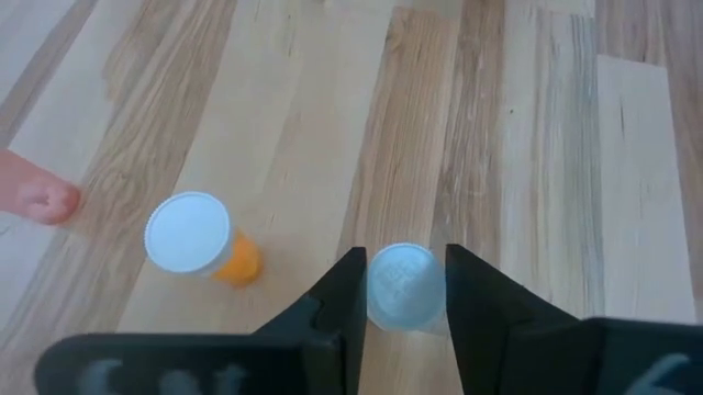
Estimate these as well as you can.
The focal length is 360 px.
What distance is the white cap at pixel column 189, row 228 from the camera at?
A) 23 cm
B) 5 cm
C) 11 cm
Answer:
C) 11 cm
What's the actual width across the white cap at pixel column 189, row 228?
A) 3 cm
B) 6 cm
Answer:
A) 3 cm
